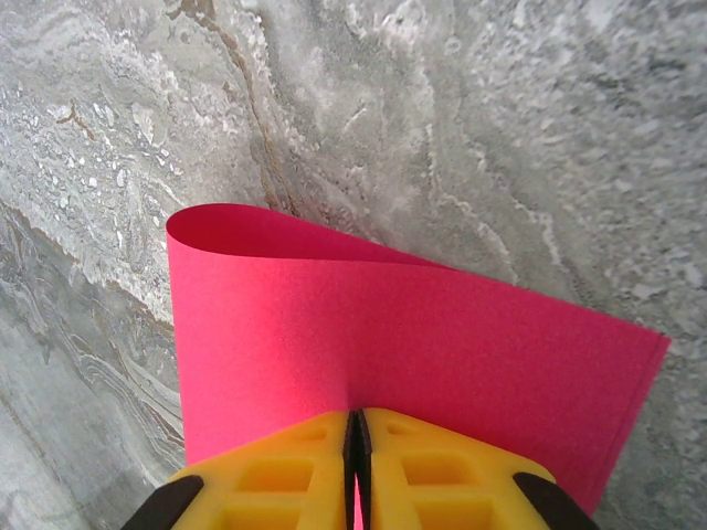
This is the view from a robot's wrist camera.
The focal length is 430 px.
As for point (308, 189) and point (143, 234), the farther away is point (143, 234).
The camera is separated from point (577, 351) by 0.066 m.
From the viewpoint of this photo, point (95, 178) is 0.130 m away.
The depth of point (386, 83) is 0.073 m.
